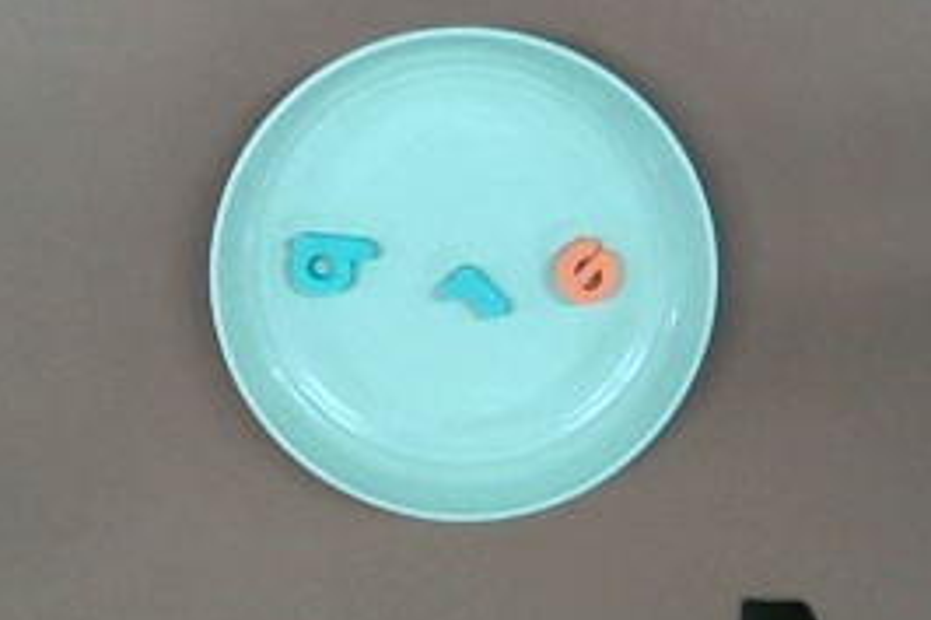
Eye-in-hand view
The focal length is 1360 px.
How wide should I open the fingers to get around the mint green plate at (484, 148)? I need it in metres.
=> 0.199 metres
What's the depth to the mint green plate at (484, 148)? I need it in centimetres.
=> 54.8 centimetres
